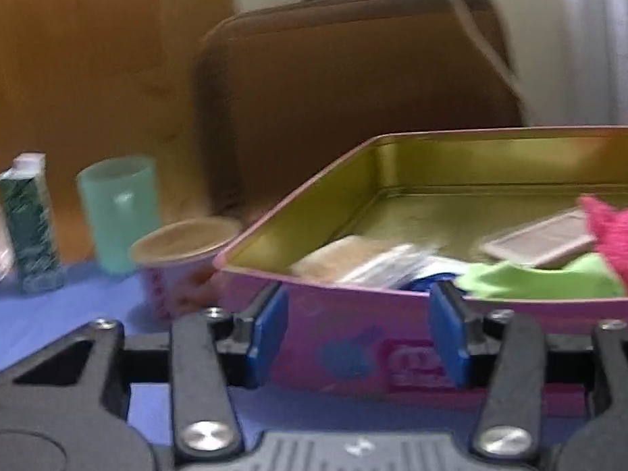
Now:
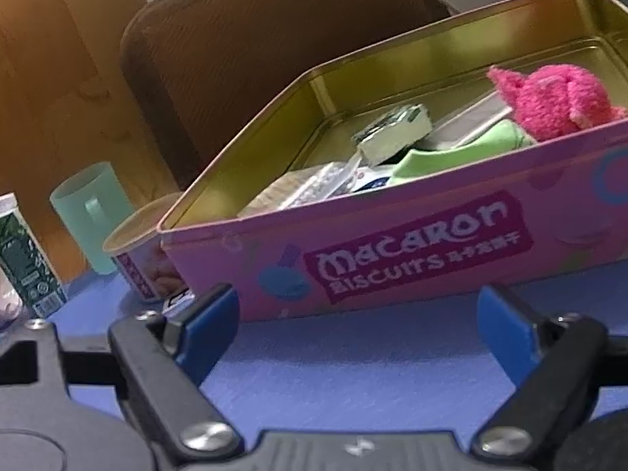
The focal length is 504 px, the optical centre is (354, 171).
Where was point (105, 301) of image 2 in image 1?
[110, 302]
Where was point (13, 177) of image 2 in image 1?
[43, 138]
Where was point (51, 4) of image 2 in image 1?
out of view
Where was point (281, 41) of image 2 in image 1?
[360, 97]
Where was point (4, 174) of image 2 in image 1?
[34, 131]
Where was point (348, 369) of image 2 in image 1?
hidden
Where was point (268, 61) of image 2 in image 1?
[341, 112]
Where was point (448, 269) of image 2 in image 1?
hidden
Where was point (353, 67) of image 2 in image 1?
[426, 146]
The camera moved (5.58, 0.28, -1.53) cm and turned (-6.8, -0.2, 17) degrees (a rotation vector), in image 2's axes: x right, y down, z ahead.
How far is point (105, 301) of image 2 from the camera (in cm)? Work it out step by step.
Match in image 1: (110, 302)
Lens distortion: too large to triangulate
Depth ≈ 40.4 cm
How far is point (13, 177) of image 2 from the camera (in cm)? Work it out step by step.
Match in image 1: (43, 138)
Lens distortion: too large to triangulate
Depth ≈ 52.5 cm
